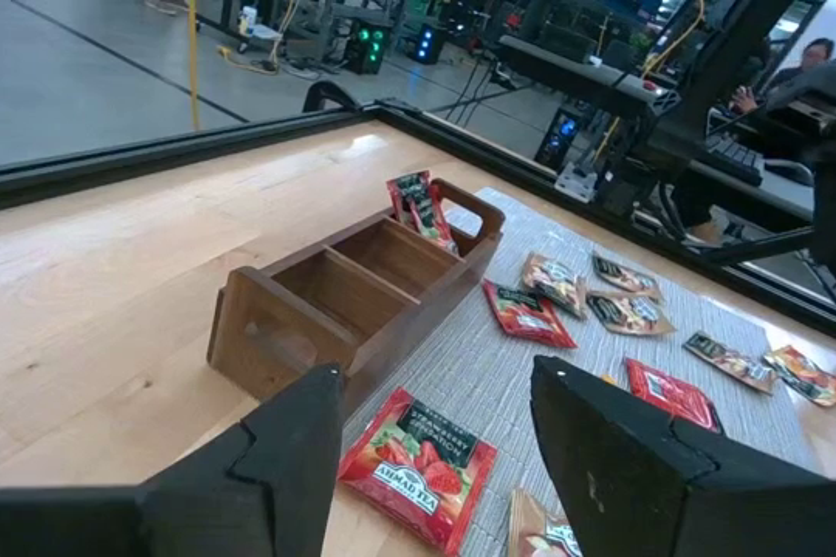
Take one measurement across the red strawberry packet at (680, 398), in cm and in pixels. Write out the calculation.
Physical span ≈ 7.2 cm
Opposite edges: (629, 375), (718, 415)
Apparent span = √((718 − 629)² + (415 − 375)²) = 98 px
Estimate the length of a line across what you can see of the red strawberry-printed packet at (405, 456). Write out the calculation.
Physical span ≈ 6.4 cm
Opposite edges: (367, 429), (474, 505)
Apparent span = √((474 − 367)² + (505 − 429)²) = 131 px
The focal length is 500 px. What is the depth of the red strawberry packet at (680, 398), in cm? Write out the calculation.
Depth = focal length × physical span ÷ apparent span = 500 × 7.2 ÷ 98 = 36.7 cm
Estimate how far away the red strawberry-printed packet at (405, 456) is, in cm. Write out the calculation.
Depth = focal length × physical span ÷ apparent span = 500 × 6.4 ÷ 131 = 24.4 cm
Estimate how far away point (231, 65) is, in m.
3.668
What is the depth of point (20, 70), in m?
2.476
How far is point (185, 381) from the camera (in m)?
0.253
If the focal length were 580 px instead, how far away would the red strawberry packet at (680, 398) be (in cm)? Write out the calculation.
Depth = focal length × physical span ÷ apparent span = 580 × 7.2 ÷ 98 = 42.6 cm
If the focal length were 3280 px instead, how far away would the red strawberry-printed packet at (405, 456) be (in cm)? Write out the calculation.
Depth = focal length × physical span ÷ apparent span = 3280 × 6.4 ÷ 131 = 160.2 cm
